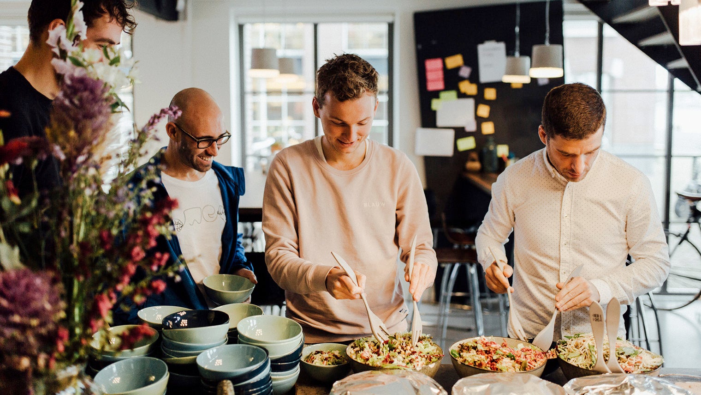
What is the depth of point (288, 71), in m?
5.227
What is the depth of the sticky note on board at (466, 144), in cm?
568.0
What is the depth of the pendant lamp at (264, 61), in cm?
497.7
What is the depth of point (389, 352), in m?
1.307
